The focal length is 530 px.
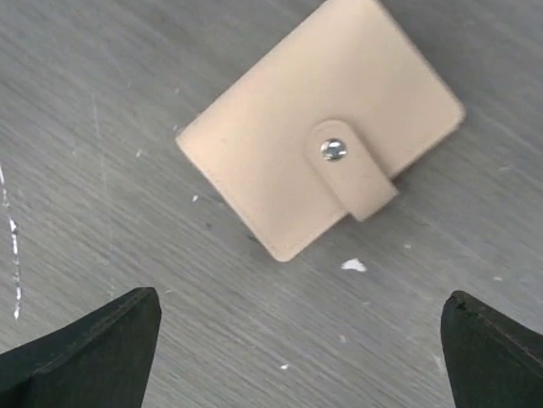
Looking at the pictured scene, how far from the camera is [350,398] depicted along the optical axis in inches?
10.28

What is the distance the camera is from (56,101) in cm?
26.6

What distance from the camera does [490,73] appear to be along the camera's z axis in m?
0.232

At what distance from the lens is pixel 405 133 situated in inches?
8.87

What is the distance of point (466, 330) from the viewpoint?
12.1 centimetres

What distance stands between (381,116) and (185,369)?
0.524 feet

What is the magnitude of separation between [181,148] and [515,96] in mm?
149

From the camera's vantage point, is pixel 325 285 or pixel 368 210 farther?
pixel 325 285

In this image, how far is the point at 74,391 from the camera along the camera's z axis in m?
0.097

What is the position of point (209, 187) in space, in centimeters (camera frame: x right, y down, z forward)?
(-2.9, -0.7, 25.9)

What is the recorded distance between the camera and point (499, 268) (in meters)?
0.241

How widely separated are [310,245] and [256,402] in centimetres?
8.8

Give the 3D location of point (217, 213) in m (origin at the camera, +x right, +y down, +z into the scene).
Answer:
(-0.026, 0.005, 0.260)

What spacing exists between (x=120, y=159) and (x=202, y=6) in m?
0.081

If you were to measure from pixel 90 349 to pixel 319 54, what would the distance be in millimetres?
163

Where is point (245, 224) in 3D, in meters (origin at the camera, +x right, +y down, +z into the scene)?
(-0.011, 0.010, 0.242)

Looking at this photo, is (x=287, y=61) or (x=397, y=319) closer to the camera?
(x=287, y=61)

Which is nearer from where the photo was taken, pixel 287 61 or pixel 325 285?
pixel 287 61

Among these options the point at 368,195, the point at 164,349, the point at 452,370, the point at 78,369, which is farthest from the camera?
the point at 164,349

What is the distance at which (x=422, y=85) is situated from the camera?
8.73 inches

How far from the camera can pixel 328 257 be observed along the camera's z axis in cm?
25.4

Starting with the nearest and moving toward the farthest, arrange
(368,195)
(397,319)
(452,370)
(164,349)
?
(452,370)
(368,195)
(397,319)
(164,349)

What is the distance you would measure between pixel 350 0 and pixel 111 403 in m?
0.180
